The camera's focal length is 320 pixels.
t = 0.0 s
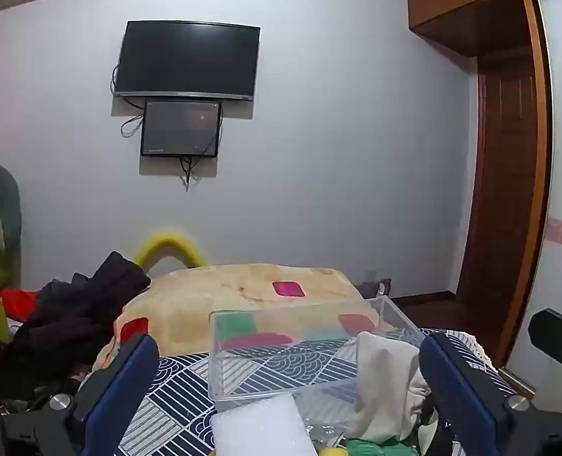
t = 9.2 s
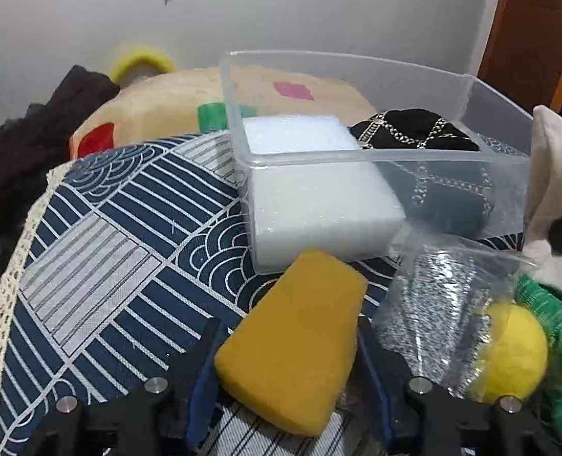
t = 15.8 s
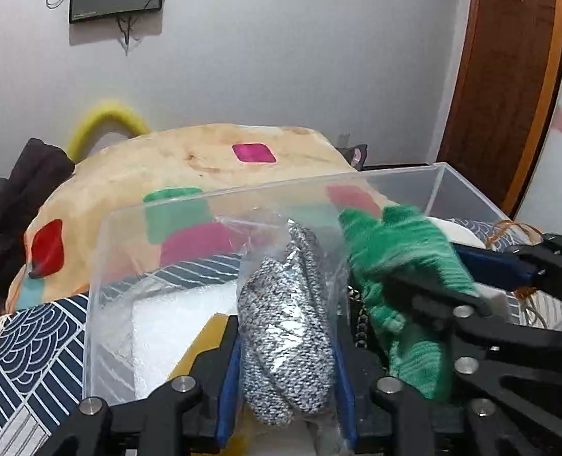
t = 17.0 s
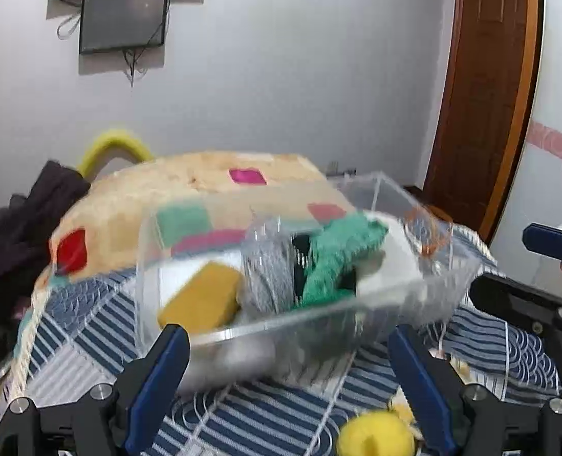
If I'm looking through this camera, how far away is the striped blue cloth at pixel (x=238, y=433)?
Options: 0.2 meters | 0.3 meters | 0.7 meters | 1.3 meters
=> 0.2 meters
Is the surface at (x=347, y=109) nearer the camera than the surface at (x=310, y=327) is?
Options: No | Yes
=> No
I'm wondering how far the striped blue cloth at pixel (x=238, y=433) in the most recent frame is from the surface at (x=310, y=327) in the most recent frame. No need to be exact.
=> 0.1 meters
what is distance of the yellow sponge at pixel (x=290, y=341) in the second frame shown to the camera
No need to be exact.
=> 0.1 meters
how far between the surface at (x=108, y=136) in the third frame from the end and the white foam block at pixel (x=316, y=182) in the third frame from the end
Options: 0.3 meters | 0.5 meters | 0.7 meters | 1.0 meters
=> 0.5 meters
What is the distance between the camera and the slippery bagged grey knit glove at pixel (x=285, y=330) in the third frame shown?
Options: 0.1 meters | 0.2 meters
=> 0.1 meters
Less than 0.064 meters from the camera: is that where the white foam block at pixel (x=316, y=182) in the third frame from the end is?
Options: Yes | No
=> No
